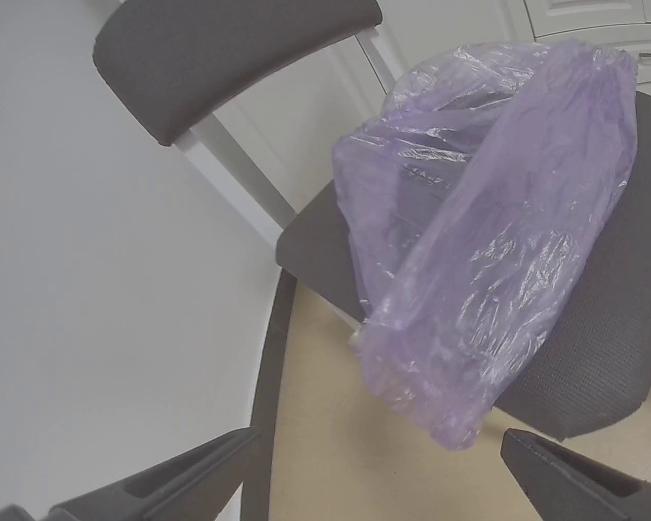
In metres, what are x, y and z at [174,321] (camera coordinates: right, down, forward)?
(-0.373, 0.135, 0.616)

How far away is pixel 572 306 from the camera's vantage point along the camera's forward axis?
0.088 metres

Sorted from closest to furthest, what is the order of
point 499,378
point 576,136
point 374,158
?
point 499,378
point 576,136
point 374,158

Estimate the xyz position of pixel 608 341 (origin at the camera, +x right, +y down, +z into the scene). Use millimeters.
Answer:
(116, 30, 69)

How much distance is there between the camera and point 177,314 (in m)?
0.630

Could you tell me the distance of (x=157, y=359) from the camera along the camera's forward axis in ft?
1.760

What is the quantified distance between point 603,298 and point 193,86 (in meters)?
0.389

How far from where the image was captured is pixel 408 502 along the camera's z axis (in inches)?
14.44

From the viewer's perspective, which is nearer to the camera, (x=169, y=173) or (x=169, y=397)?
(x=169, y=397)

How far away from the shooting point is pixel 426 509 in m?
0.339

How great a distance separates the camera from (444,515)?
31.3cm

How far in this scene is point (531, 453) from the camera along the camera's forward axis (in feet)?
0.174

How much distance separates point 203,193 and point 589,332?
37.82 inches

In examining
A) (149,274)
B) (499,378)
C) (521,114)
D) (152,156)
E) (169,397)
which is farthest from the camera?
(152,156)

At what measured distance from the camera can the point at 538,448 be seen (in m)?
0.053

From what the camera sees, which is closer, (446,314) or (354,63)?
(446,314)

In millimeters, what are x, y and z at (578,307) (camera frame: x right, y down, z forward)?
(112, 18, 85)

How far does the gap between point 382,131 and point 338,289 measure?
0.439ft

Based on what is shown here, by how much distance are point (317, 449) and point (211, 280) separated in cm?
54.2

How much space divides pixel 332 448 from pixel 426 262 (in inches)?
24.48

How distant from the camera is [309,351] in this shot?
31.89 inches

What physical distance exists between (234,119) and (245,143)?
0.071m

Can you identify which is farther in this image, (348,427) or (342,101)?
(342,101)
